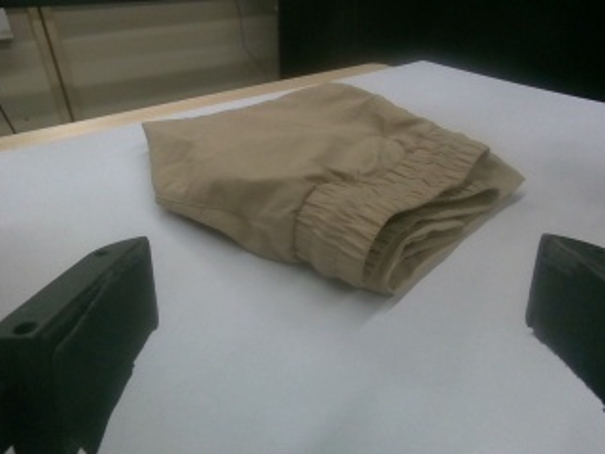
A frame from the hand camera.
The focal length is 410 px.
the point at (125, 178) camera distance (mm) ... 327
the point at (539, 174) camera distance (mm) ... 352
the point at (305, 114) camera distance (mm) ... 409
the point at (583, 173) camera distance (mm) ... 357
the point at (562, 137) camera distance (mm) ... 429
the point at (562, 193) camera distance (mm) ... 326
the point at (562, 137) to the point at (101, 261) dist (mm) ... 479
